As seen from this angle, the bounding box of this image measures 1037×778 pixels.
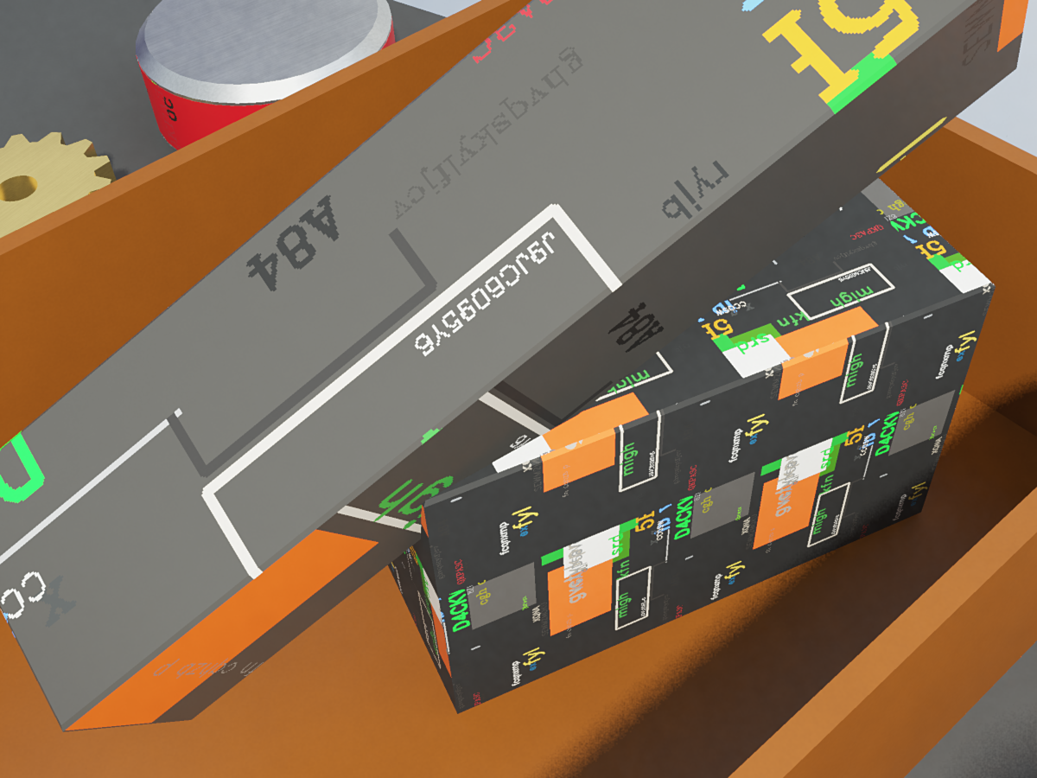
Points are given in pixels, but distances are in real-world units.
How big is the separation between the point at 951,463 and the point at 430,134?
0.18m

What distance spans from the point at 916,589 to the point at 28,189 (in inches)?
11.10

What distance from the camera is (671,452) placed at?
23.8 cm

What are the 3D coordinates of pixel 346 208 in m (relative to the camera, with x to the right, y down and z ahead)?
(-0.029, -0.030, 0.206)

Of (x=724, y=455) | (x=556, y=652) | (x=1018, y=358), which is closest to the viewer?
(x=724, y=455)

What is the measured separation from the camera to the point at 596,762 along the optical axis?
0.866 feet

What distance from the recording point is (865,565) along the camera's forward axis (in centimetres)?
29.4

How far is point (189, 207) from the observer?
0.30 meters

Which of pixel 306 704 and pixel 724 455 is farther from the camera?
pixel 306 704

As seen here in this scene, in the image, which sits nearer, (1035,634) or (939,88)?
(939,88)

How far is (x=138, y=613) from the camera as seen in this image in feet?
0.66

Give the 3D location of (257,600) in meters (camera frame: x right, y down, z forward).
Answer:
(-0.044, 0.035, 0.207)

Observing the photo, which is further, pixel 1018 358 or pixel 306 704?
pixel 1018 358

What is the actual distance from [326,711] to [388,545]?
69 millimetres

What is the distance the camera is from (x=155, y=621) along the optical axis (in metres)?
0.20

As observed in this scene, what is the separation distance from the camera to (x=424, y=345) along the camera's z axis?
197 mm

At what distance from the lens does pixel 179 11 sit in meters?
0.41

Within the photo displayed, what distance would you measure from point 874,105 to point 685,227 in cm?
3.6

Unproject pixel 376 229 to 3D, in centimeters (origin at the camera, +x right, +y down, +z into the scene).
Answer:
(-2.3, -2.6, 20.4)

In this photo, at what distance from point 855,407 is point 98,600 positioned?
151 mm

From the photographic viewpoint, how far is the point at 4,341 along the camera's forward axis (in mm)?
286

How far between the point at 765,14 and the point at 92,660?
149mm

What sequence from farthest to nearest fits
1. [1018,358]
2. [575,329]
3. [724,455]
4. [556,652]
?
[1018,358], [556,652], [724,455], [575,329]
